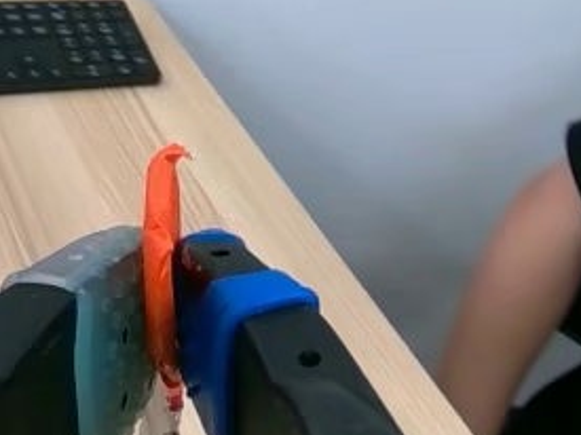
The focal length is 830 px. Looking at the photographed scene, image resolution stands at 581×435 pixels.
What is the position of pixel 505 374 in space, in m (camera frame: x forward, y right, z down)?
(0.698, 0.180, 0.132)

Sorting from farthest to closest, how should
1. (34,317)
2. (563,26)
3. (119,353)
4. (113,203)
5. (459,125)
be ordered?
(459,125), (563,26), (113,203), (119,353), (34,317)

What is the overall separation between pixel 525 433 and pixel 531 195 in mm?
219

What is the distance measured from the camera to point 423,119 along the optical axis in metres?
0.843

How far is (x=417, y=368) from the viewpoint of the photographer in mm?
565

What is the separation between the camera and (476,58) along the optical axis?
793 mm

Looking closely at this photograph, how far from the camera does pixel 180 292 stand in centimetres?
12.2

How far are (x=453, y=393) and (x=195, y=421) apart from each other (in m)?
0.299

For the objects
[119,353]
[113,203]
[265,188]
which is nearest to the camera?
[119,353]

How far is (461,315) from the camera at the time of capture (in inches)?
28.15

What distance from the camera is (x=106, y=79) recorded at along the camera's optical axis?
69.4cm

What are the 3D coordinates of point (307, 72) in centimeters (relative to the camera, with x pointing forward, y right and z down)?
(83.8, 1.6, -14.5)

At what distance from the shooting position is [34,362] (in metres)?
0.088

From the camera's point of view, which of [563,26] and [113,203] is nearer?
[113,203]

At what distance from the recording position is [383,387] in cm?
54.5

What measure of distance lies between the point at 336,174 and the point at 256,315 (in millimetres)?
809

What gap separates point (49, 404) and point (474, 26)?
73.5 cm

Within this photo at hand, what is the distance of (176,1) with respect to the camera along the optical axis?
32.31 inches

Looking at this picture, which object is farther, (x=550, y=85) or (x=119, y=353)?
(x=550, y=85)

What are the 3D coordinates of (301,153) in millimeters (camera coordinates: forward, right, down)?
(898, 10, -69)

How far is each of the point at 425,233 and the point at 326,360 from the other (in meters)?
0.849

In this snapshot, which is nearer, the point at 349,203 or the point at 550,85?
the point at 550,85

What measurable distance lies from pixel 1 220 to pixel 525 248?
40.9 centimetres
